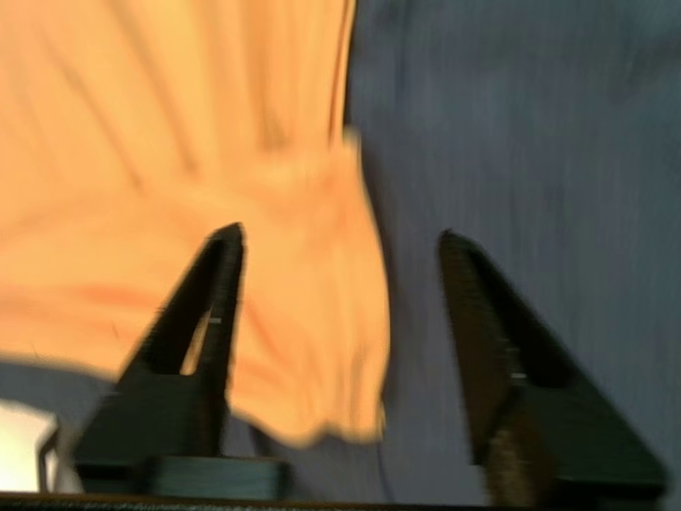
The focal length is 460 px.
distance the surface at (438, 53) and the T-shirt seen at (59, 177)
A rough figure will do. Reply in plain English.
Roughly 21 cm.
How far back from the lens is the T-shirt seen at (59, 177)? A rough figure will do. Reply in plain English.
Roughly 25 cm.
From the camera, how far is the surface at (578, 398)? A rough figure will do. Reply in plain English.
It's about 7 cm away.
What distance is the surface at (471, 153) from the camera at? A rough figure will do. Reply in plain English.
Estimated at 20 cm.
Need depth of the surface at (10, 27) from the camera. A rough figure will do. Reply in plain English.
Roughly 24 cm from the viewpoint.
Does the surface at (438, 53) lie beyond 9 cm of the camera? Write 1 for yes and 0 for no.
1
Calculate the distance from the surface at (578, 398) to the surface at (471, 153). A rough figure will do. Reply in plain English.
14 cm
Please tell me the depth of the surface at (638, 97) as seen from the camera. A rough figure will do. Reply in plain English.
It's about 19 cm away.
